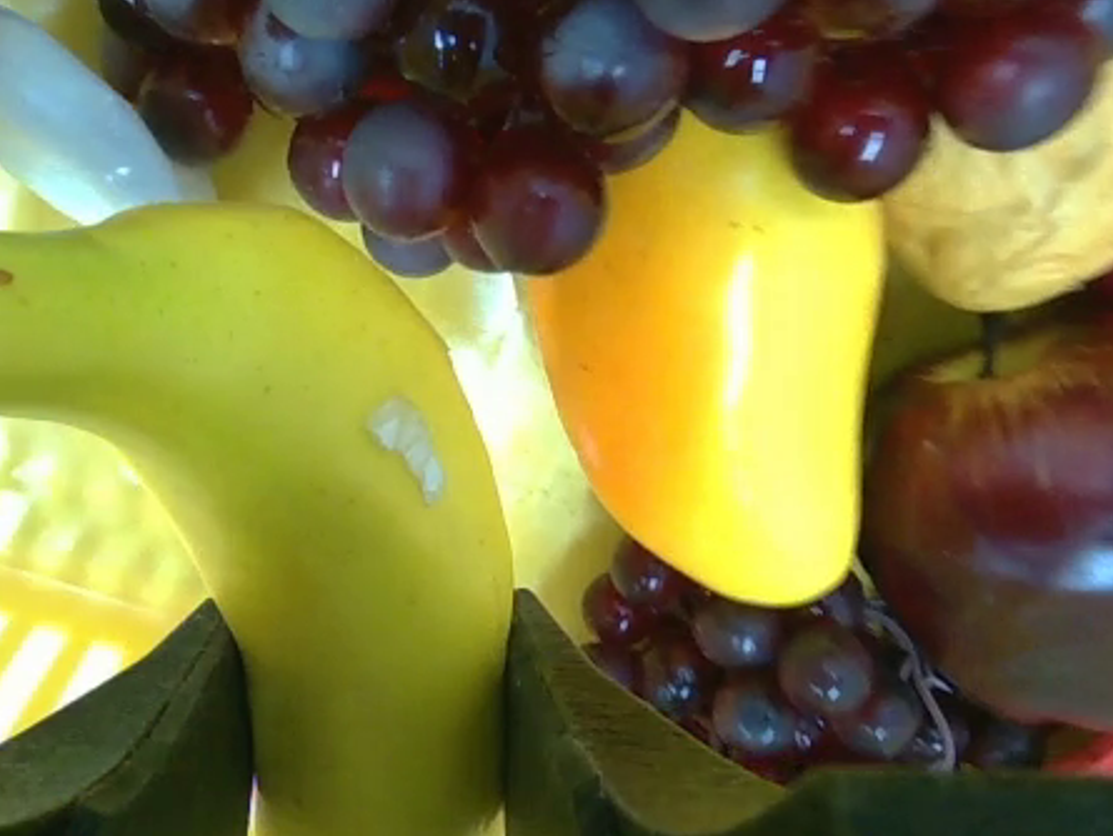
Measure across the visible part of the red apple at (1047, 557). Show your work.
Actual size ≈ 8.0 cm
Edge pixels: (1047, 324), (1047, 719)
Apparent size = 719 − 324 = 395 px
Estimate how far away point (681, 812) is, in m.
0.065
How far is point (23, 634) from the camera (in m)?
0.237
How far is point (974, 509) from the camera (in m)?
0.183
